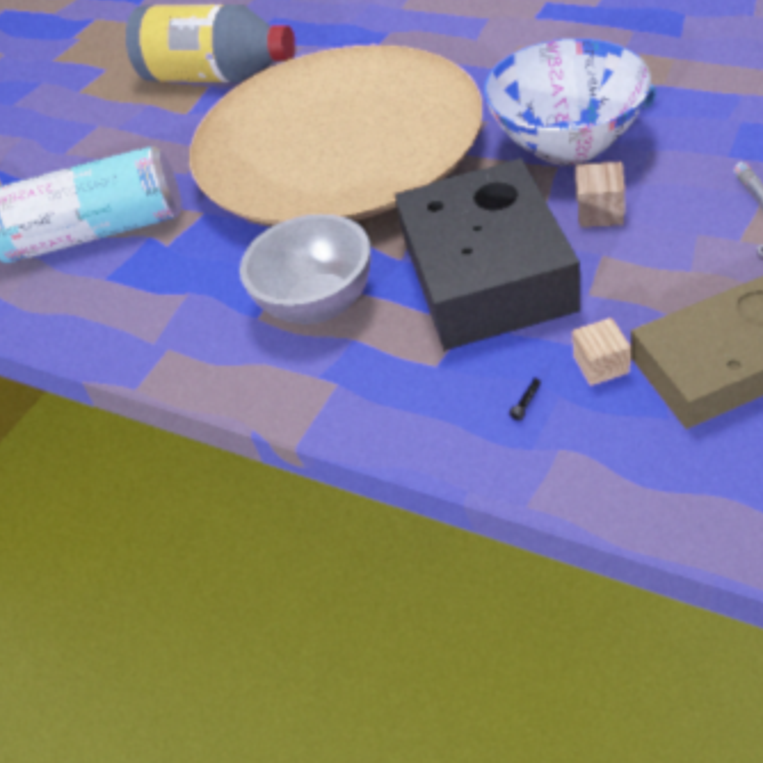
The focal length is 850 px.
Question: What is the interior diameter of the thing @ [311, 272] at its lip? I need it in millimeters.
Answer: 73 mm.

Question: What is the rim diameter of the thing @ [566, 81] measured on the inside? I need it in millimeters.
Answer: 112 mm.

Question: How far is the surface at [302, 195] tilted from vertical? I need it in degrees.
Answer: 90 degrees.

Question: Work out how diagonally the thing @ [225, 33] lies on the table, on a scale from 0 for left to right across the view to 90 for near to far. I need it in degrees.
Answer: 16 degrees.

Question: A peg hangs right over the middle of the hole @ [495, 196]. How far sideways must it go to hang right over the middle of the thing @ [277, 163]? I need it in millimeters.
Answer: 171 mm.

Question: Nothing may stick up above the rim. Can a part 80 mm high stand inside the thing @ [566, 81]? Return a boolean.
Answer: False

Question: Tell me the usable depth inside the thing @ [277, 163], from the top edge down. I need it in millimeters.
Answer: 25 mm.

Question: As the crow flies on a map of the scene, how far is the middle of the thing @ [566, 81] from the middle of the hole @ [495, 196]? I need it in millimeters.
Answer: 116 mm.

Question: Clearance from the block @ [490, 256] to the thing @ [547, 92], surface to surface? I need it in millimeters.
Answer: 19 mm.

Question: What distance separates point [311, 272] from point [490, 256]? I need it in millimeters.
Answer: 132 mm.

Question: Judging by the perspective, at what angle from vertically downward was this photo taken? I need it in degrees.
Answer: 41 degrees.

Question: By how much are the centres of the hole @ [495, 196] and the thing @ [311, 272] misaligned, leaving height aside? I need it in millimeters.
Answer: 126 mm.

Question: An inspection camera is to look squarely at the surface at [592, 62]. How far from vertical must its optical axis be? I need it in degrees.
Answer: 65 degrees.

